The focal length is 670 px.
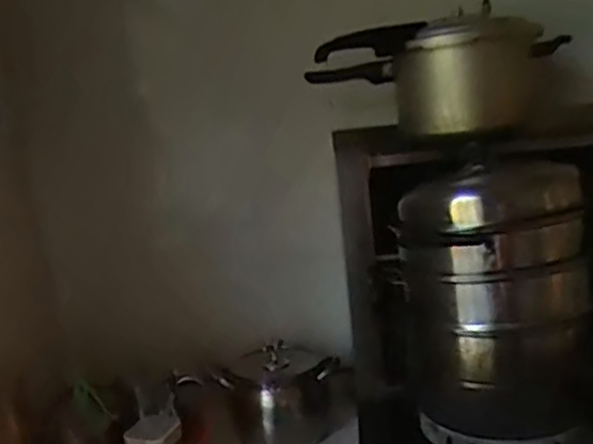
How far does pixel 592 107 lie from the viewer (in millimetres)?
1345

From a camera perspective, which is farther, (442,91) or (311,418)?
(311,418)

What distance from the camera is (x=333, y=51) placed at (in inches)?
40.03

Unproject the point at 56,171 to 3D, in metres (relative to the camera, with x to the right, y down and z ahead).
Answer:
(-0.649, -0.137, 1.800)

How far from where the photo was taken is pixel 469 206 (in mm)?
879

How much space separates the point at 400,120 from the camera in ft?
3.800

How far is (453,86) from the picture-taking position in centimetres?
102.7

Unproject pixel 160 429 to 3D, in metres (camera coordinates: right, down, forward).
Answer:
(-0.224, 0.344, 1.105)

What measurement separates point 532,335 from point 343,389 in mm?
495

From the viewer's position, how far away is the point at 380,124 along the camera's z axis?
1222mm

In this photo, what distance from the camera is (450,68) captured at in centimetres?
99.8

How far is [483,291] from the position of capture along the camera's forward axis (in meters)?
0.857

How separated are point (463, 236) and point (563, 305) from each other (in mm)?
192

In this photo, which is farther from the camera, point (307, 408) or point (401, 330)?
point (307, 408)

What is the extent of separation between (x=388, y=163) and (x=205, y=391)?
515 mm

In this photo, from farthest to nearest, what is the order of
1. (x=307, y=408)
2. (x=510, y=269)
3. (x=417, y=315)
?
(x=307, y=408)
(x=417, y=315)
(x=510, y=269)

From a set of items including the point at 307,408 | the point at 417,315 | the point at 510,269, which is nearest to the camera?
the point at 510,269

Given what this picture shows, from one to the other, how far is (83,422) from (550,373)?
67.9cm

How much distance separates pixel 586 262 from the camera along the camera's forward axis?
0.865 m

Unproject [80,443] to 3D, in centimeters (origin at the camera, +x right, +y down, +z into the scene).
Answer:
(-32.6, 33.5, 100.6)

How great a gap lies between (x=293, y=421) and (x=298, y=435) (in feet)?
0.097

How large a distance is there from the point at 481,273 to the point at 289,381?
0.447 metres
